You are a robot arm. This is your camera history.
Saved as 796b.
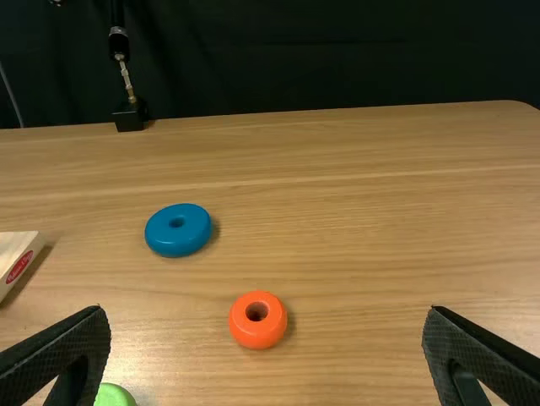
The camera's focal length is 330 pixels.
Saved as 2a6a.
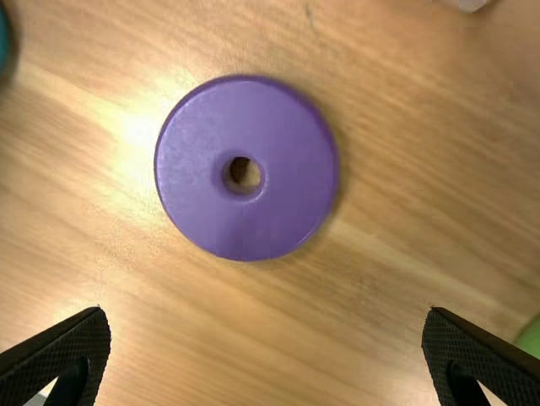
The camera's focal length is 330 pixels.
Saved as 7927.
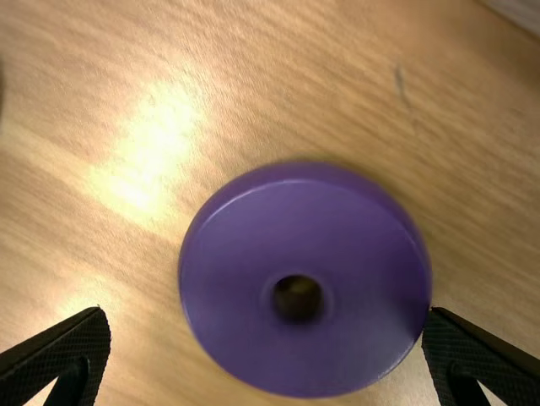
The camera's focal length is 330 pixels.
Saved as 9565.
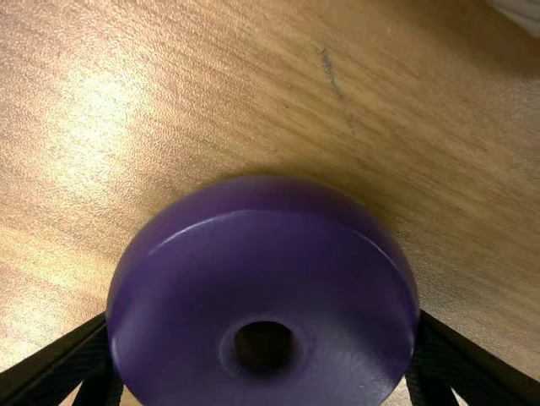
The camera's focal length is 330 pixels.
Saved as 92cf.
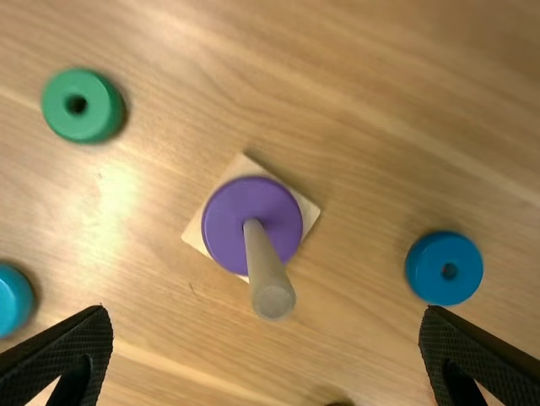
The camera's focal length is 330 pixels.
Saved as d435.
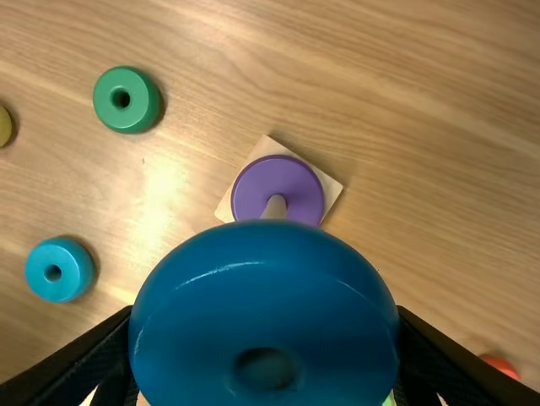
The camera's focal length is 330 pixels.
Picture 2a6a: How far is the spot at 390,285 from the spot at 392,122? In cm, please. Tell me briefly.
Best guess: 7.6 centimetres.
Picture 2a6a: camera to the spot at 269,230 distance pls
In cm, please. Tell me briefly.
Looks like 13.7 centimetres.
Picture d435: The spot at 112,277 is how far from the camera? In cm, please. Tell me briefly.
32.6 centimetres, roughly.
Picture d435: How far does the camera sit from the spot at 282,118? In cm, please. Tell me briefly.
Depth: 29.5 centimetres.
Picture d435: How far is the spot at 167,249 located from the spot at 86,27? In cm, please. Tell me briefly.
They're about 21.6 centimetres apart.
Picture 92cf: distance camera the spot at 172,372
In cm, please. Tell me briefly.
It's about 29.3 centimetres away.
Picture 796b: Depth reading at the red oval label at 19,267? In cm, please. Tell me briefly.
I'd say 30.2 centimetres.
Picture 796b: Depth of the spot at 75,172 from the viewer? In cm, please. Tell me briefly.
Around 46.5 centimetres.
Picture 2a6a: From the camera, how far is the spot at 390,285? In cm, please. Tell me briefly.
I'd estimate 15.6 centimetres.
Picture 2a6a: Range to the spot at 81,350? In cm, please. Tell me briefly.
Depth: 8.3 centimetres.
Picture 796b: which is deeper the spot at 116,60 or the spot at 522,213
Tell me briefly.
the spot at 116,60
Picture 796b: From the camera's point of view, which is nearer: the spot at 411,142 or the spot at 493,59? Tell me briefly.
That's the spot at 411,142.
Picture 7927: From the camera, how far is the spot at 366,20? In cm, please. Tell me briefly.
9.1 centimetres.
